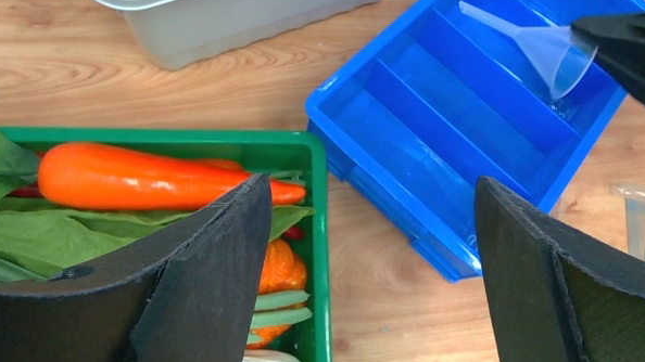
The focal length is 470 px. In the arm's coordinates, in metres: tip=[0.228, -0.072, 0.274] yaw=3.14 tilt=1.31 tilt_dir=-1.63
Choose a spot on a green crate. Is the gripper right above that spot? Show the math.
Green crate: at (270, 151)
Going straight down, the gripper lands at: (313, 265)
Error right in the picture ≈ -0.038 m
Error up in the picture ≈ 0.089 m
Picture right, in the arm's axes = (cos(yaw), sin(yaw)) = (cos(3.14), sin(3.14)) = (-1.000, 0.002)
Picture up, in the arm's axes = (-sin(yaw), cos(yaw)) = (-0.002, -1.000)
Move = error right * picture right + error up * picture up = -0.038 * (-1.000, 0.002) + 0.089 * (-0.002, -1.000) = (0.038, -0.089) m
Goal = tip + move = (0.228, -0.072) + (0.038, -0.089) = (0.266, -0.161) m
Distance to move = sqrt(0.038^2 + (-0.089)^2) = 0.097 m
Lined up (within 0.02 m)? 0.097 >= 0.02, so no
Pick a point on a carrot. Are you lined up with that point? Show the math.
Carrot: at (98, 177)
Going straight down, the gripper lands at: (313, 265)
Error right in the picture ≈ -0.146 m
Error up in the picture ≈ 0.049 m
Picture right, in the arm's axes = (cos(yaw), sin(yaw)) = (cos(3.14), sin(3.14)) = (-1.000, 0.002)
Picture up, in the arm's axes = (-sin(yaw), cos(yaw)) = (-0.002, -1.000)
Move = error right * picture right + error up * picture up = -0.146 * (-1.000, 0.002) + 0.049 * (-0.002, -1.000) = (0.146, -0.049) m
Goal = tip + move = (0.228, -0.072) + (0.146, -0.049) = (0.374, -0.121) m
Distance to move = sqrt(0.146^2 + (-0.049)^2) = 0.154 m
Lined up (within 0.02 m)? 0.154 >= 0.02, so no
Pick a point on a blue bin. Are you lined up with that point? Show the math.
Blue bin: at (437, 115)
Going straight down, the gripper lands at: (313, 265)
Error right in the picture ≈ 0.099 m
Error up in the picture ≈ 0.129 m
Picture right, in the arm's axes = (cos(yaw), sin(yaw)) = (cos(3.14), sin(3.14)) = (-1.000, 0.002)
Picture up, in the arm's axes = (-sin(yaw), cos(yaw)) = (-0.002, -1.000)
Move = error right * picture right + error up * picture up = 0.099 * (-1.000, 0.002) + 0.129 * (-0.002, -1.000) = (-0.099, -0.129) m
Goal = tip + move = (0.228, -0.072) + (-0.099, -0.129) = (0.129, -0.201) m
Distance to move = sqrt((-0.099)^2 + (-0.129)^2) = 0.163 m
Lined up (within 0.02 m)? 0.163 >= 0.02, so no
